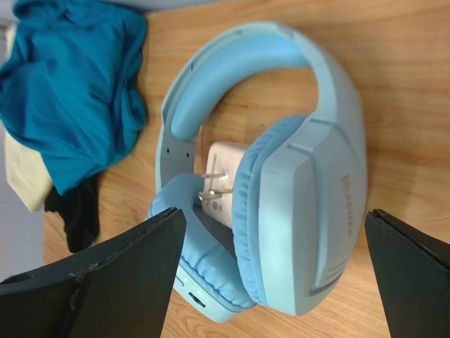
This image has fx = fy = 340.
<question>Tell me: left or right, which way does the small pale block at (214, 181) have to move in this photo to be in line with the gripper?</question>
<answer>Right.</answer>
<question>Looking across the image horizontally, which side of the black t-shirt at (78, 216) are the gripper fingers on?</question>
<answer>Right.</answer>
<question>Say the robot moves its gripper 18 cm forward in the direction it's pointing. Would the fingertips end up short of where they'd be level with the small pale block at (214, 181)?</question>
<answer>No.</answer>
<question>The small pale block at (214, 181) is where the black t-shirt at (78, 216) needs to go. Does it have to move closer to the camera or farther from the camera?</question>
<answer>Closer.</answer>
